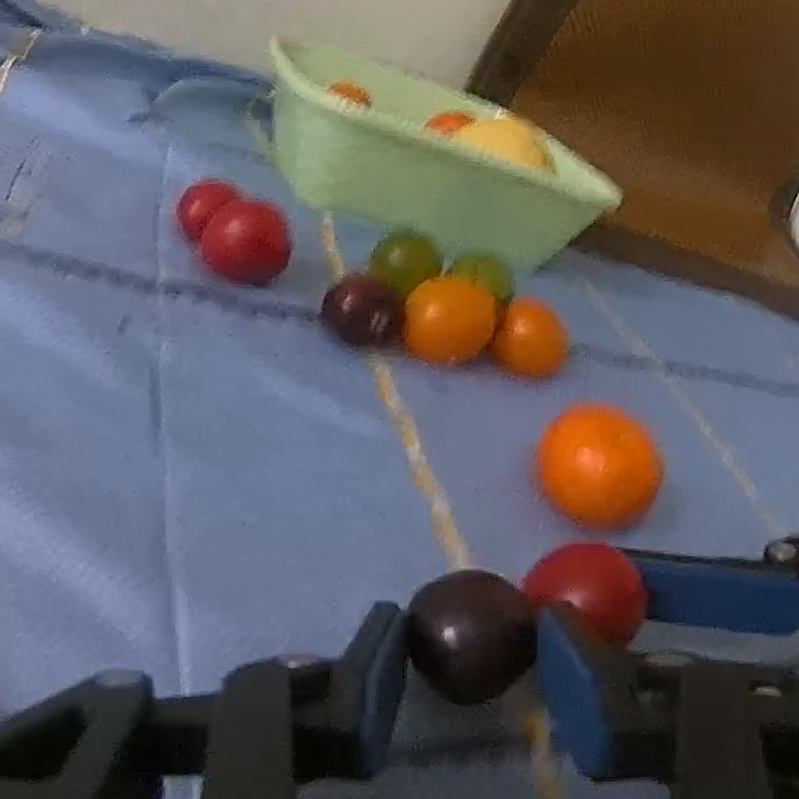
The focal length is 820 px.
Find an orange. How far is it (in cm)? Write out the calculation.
Position in the image: (595, 462)
Opposite edges: (545, 430), (652, 501)
Size in the image = √((652 − 545)² + (501 − 430)²) = 128 px
Real size ≈ 3.8 cm
Depth = focal length × real size / size in the image = 820 × 3.8 / 128 = 24.3 cm
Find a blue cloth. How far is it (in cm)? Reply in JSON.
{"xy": [107, 457], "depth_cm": 17.6}
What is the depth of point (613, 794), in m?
0.170
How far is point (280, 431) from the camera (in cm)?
21.2
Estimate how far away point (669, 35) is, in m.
0.539
